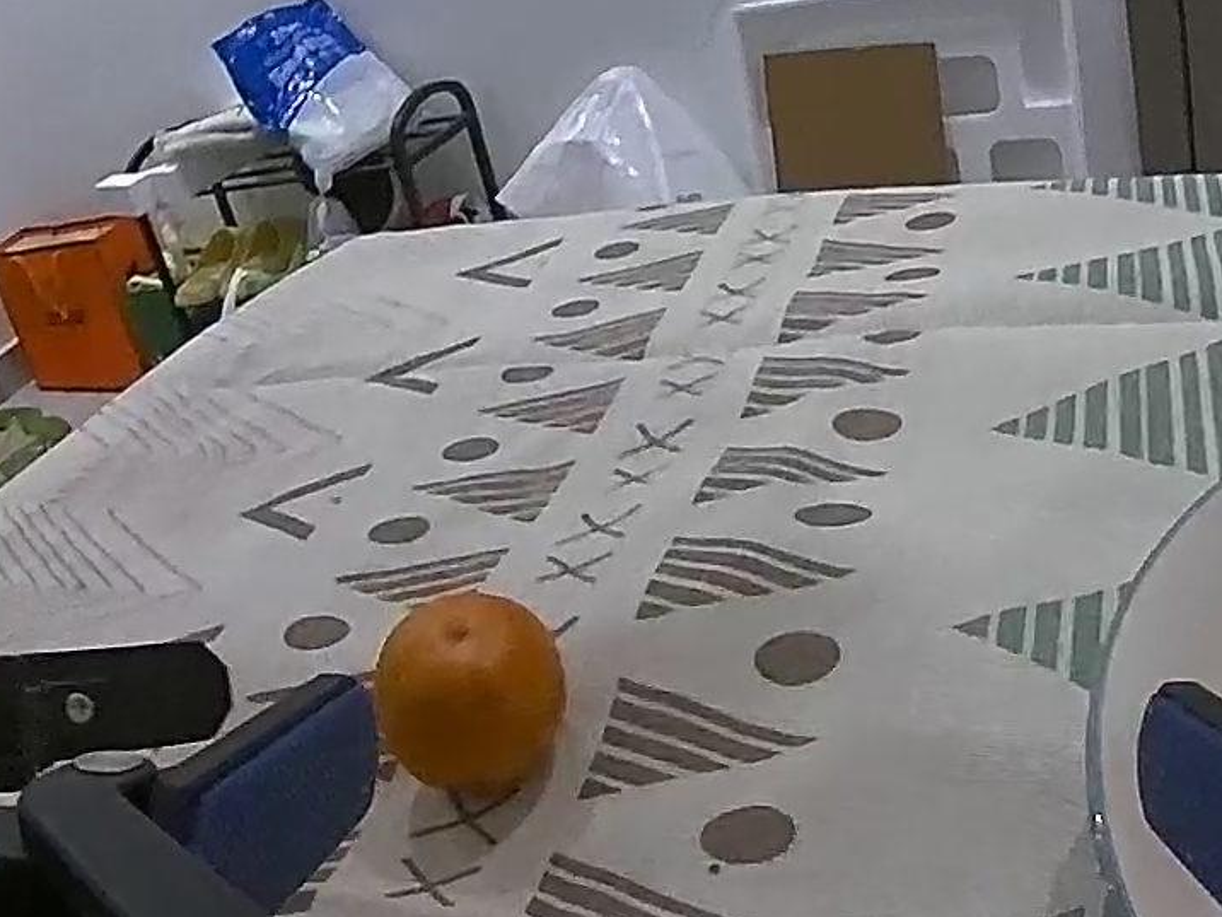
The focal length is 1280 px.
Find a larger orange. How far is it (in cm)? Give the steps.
Position in the image: (465, 671)
Opposite edges: (468, 591), (468, 791)
Size in the image = 791 - 591 = 200 px
Real size ≈ 4.2 cm
Distance from the camera = focal length · real size / size in the image = 1280 · 4.2 / 200 = 26.9 cm
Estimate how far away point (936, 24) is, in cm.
163.4
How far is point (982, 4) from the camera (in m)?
1.599
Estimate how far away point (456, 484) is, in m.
0.369
